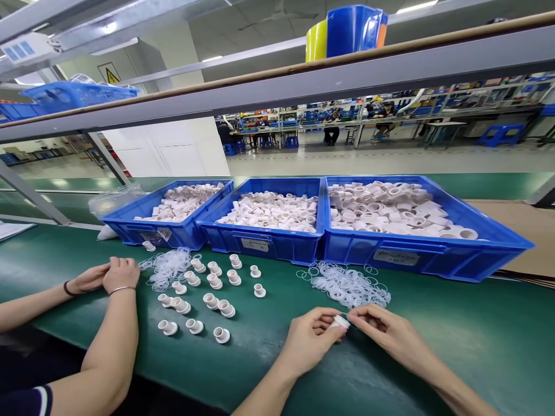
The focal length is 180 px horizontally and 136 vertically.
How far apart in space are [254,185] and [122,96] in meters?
0.667

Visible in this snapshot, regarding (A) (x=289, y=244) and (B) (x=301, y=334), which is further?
(A) (x=289, y=244)

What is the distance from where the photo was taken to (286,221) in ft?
1.956

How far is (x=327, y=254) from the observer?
538 mm

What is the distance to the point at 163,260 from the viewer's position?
0.551 metres

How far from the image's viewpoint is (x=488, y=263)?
18.24 inches

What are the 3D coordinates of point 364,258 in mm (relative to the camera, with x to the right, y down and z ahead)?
(229, 182, 529)

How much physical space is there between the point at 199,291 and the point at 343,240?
429mm

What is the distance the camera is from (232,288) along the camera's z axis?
0.483 metres

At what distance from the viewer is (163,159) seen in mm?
2297

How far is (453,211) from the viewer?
59.3cm

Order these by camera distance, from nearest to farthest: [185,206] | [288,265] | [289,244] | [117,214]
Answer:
[289,244]
[288,265]
[117,214]
[185,206]

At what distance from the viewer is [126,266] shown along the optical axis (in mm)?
462

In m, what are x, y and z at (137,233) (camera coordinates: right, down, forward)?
(-0.513, 0.125, 0.596)

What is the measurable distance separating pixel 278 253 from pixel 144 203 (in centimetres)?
65.7

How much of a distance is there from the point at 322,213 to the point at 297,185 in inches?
14.94

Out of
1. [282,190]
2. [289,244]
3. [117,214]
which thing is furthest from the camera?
[282,190]

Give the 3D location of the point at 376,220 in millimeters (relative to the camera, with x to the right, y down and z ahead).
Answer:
(302, 51, 617)

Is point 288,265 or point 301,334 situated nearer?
point 301,334

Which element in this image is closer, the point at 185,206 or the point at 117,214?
the point at 117,214

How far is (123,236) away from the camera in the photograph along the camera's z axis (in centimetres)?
62.6

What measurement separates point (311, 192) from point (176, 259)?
651 millimetres

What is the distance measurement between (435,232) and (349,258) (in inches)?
9.19
